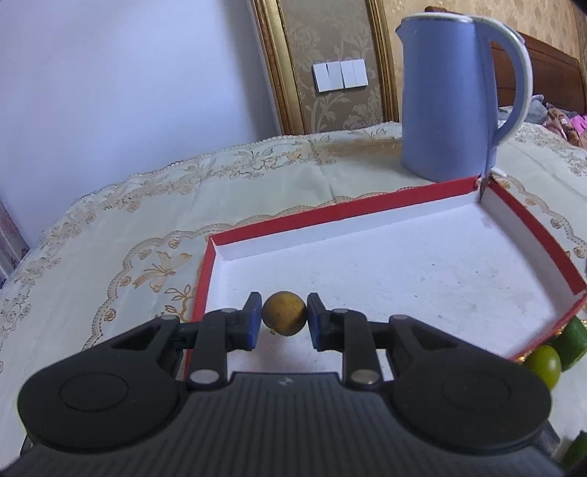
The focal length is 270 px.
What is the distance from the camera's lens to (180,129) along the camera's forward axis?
0.805m

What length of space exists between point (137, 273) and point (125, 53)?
0.772m

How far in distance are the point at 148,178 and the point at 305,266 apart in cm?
48.4

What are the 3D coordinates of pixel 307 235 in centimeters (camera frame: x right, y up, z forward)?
(2.2, -0.4, 27.3)

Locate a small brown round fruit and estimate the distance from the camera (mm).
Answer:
(284, 313), 134 mm

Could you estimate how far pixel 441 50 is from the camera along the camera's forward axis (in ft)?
0.759

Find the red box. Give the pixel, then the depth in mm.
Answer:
(404,200), 264 mm

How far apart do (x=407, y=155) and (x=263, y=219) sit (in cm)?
22.9

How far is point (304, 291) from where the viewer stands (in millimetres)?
229

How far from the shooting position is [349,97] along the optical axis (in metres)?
0.774

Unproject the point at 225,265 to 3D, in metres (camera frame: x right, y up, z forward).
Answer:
(-0.062, -0.035, 0.275)

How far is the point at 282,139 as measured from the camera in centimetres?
57.0

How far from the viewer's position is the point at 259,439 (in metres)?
0.042

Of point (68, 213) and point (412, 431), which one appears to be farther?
point (68, 213)

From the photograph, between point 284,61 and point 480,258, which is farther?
point 284,61

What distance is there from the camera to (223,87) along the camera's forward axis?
765 millimetres

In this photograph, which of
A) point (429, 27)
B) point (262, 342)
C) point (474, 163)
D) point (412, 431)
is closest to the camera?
point (412, 431)

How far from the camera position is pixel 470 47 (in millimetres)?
213

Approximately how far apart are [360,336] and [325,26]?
0.855m
